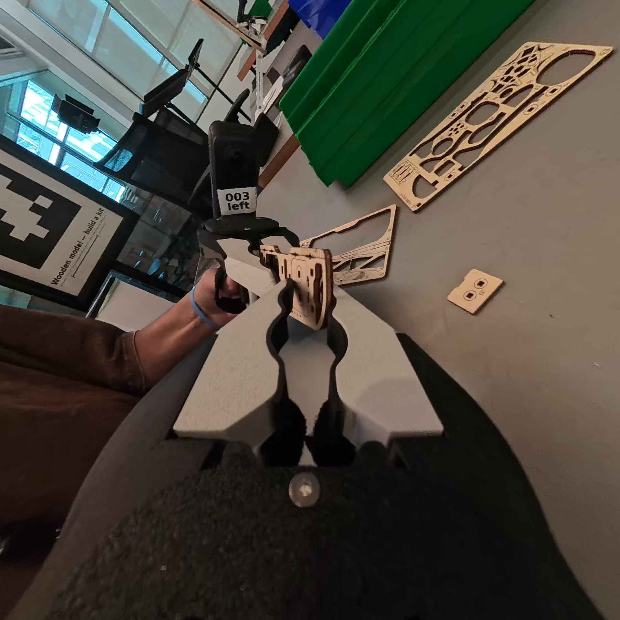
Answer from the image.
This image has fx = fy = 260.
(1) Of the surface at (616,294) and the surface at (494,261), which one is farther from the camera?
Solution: surface at (494,261)
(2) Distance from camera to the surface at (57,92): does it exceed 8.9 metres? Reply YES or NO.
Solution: NO.
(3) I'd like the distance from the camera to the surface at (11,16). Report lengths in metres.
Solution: 3.12
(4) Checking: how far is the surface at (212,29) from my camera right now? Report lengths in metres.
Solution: 3.58
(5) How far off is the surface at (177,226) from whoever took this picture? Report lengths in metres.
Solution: 4.06
